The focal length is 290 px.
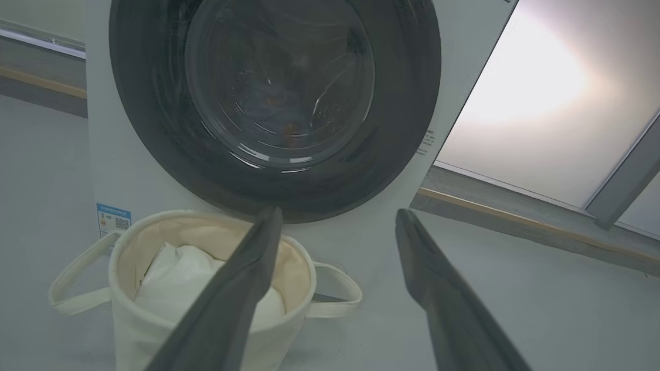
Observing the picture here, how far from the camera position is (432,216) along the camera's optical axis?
4.187 feet

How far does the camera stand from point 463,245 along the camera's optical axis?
1144 mm

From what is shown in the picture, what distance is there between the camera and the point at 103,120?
0.49 meters

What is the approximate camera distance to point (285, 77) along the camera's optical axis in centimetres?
50.0

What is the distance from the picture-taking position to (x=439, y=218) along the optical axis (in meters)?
1.29

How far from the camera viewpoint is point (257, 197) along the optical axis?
52.6 centimetres

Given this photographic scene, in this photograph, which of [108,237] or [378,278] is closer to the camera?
[108,237]

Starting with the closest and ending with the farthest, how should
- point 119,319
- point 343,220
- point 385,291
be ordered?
point 119,319 → point 343,220 → point 385,291

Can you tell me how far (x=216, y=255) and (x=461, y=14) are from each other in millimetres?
613

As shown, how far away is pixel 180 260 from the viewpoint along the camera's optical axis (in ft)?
1.83

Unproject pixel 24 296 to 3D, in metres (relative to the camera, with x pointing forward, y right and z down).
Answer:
(0.530, -0.565, 0.206)

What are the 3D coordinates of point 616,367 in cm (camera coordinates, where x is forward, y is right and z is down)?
(78.4, 87.1, 55.7)

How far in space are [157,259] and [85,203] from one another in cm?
41.3

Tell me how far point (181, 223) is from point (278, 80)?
321 millimetres

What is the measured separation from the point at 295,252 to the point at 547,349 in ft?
2.66

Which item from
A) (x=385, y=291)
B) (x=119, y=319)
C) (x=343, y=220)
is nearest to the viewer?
(x=119, y=319)

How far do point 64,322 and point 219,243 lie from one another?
11.48 inches

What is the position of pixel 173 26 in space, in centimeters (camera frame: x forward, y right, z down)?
(41.8, -22.6, -22.9)

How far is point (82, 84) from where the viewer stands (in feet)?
3.81

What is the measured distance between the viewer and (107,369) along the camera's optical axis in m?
0.47

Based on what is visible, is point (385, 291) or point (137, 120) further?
point (385, 291)

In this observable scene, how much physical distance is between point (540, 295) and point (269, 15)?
1225 millimetres
